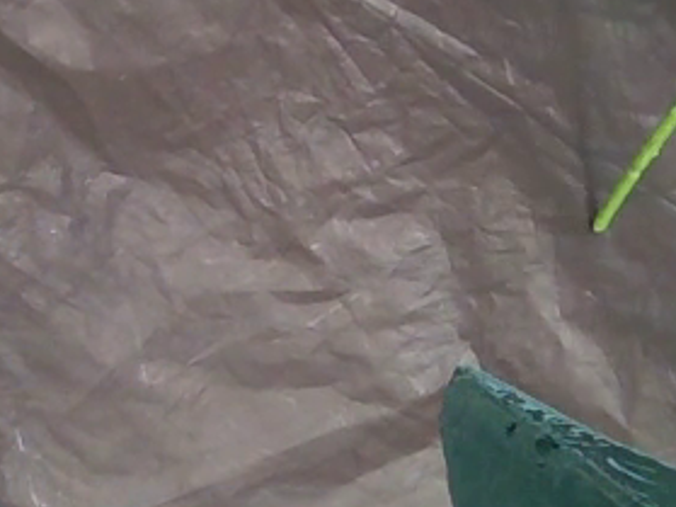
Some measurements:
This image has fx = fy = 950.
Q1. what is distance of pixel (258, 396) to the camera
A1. 36.7 cm

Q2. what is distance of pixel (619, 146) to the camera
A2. 47.9 cm

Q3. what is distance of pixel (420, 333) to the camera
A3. 40.6 cm

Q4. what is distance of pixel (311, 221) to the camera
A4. 39.4 cm

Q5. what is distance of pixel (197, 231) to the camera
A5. 37.0 cm

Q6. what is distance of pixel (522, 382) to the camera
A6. 42.4 cm

